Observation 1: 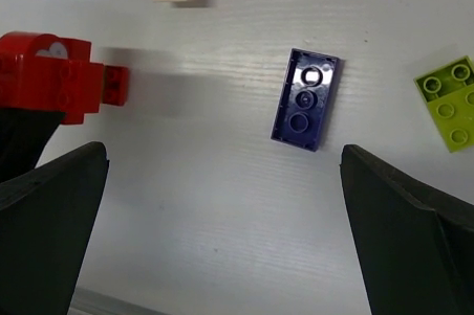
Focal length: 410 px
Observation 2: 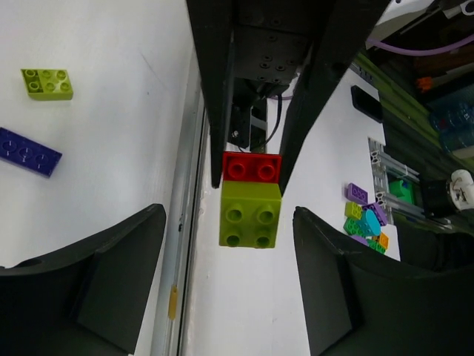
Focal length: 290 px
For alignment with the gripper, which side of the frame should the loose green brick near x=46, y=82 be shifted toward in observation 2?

Right.

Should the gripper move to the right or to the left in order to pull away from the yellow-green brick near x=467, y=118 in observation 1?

Left.

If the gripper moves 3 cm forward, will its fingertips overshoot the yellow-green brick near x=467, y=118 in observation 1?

No.

